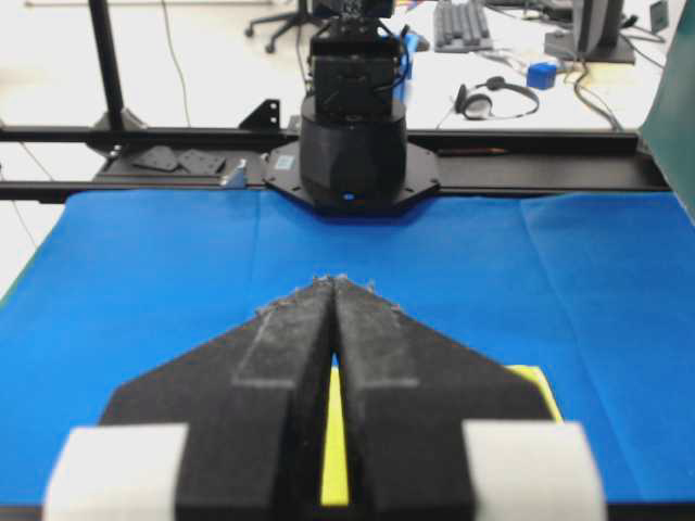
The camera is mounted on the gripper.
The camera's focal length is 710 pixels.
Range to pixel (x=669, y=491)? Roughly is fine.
roughly 47 centimeters
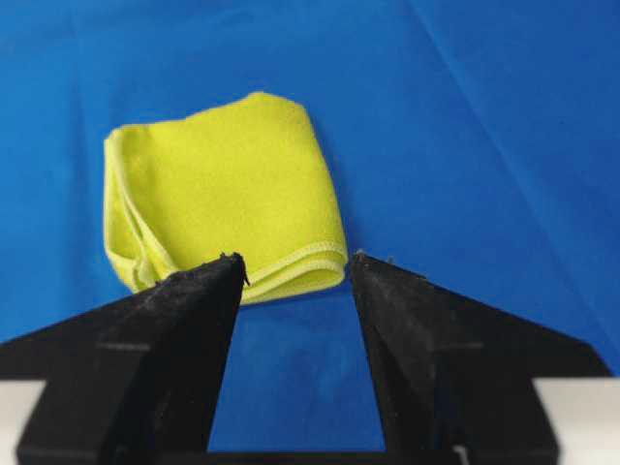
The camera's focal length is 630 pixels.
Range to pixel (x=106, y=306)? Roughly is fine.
roughly 10 centimeters
